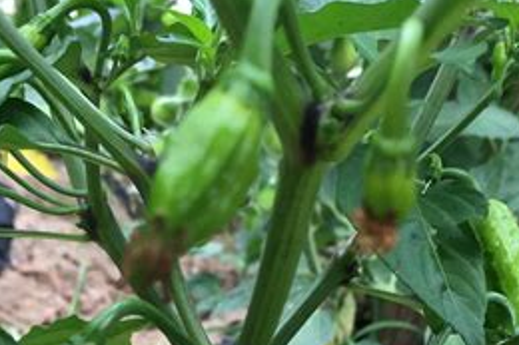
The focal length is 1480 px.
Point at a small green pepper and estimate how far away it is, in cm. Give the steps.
Pixel: (210, 160)
Edges: (170, 248), (254, 70)
Size in the image = √((254 - 170)² + (248 - 70)²) = 197 px
Physical size ≈ 3.1 cm
Depth = focal length · physical size / size in the image = 1480 · 3.1 / 197 = 23.3 cm
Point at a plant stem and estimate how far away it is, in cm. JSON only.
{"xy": [20, 42], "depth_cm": 31.7}
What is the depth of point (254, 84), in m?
0.23
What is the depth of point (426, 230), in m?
0.35
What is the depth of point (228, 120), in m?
0.23
